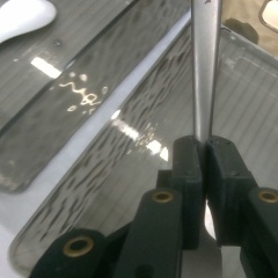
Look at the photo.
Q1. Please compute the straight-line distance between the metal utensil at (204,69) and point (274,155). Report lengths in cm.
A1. 17.4 cm.

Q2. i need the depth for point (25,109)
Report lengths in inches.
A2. 6.4 in.

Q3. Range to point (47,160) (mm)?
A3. 225 mm.

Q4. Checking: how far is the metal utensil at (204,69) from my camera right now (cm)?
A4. 8.1 cm.

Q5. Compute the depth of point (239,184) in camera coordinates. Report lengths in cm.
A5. 6.8 cm.

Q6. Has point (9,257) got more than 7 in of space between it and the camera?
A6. No.

